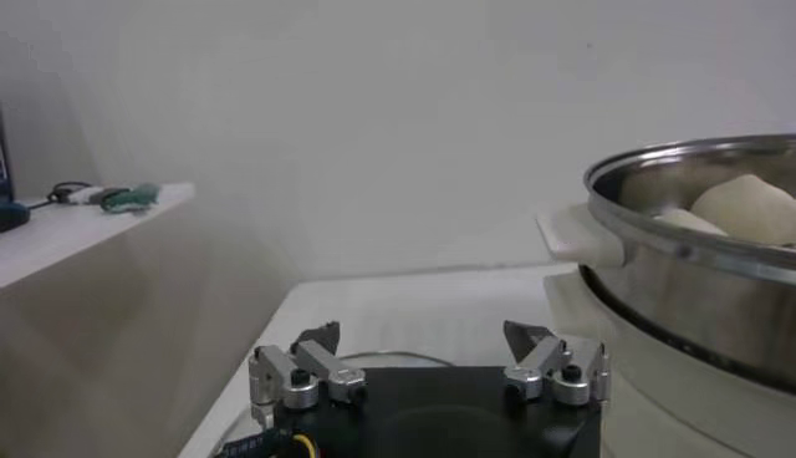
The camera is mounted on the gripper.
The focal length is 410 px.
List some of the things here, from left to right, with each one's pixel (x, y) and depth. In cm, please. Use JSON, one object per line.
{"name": "black computer mouse", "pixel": [13, 215], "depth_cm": 44.5}
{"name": "silver metal steamer pot", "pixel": [726, 303], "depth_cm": 20.6}

